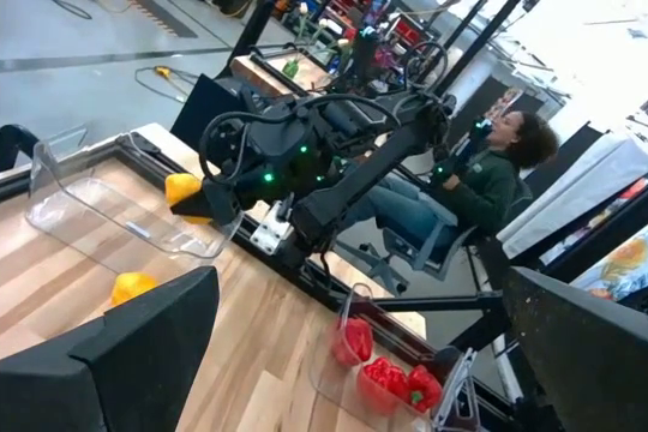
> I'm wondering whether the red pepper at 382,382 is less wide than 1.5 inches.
no
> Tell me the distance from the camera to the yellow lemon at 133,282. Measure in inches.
18.8 inches
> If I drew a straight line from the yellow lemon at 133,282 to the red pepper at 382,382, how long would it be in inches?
14.7 inches
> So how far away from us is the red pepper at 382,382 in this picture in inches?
22.7 inches
